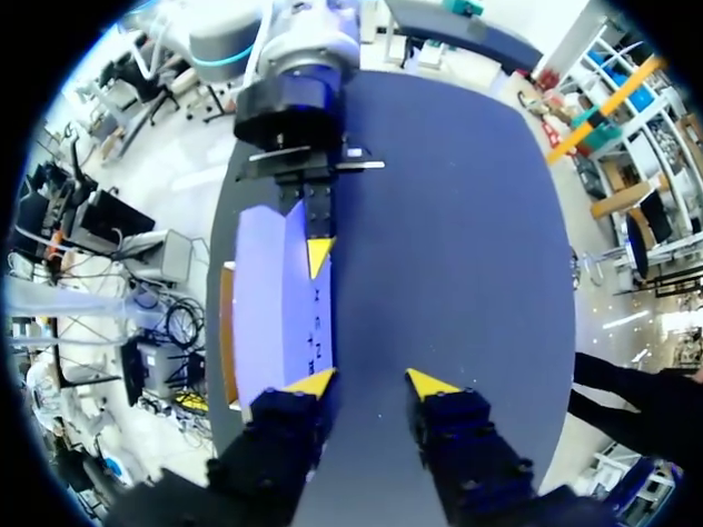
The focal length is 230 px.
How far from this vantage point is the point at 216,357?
0.295 m

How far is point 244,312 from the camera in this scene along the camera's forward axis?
118 millimetres

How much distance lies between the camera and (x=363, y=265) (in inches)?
12.83

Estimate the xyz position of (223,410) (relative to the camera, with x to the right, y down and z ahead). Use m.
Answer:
(-0.211, 0.227, 0.274)

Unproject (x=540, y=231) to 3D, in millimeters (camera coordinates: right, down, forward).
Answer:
(366, -72, 344)

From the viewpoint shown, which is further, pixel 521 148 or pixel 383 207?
pixel 521 148

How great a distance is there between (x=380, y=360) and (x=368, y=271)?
124 millimetres

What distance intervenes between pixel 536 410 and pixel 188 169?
2.044 m

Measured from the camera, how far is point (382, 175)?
0.361 m

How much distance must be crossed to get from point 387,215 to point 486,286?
19.1cm

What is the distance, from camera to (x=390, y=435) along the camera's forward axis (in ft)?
0.879

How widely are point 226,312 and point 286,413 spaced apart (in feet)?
0.863

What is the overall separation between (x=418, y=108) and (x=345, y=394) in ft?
1.804

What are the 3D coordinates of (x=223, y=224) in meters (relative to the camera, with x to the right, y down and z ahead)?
(-0.214, -0.069, 0.343)

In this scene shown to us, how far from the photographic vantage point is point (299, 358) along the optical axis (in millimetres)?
166

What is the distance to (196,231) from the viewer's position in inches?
44.65

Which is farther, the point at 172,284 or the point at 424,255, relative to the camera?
the point at 172,284

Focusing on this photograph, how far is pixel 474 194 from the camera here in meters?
0.357

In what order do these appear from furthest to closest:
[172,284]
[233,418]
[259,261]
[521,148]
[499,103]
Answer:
[172,284] → [499,103] → [521,148] → [233,418] → [259,261]

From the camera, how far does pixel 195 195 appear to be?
3.934 ft

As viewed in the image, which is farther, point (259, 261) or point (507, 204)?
point (507, 204)

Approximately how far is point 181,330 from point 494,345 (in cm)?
124.9

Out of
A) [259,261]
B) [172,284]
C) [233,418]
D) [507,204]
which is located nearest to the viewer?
[259,261]
